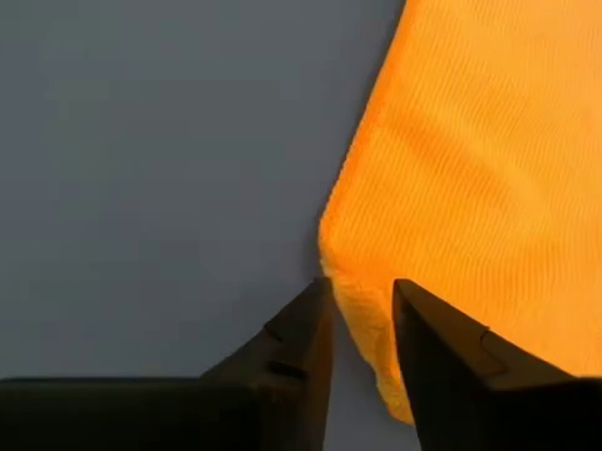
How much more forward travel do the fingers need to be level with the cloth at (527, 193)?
5.9 cm.
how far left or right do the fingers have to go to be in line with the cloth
7.0 cm right.
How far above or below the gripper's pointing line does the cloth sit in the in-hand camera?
1.2 cm up.
